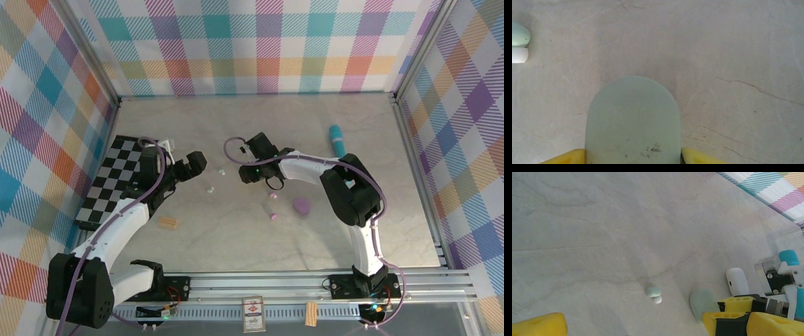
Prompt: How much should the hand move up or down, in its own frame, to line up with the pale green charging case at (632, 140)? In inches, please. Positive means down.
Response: -0.5

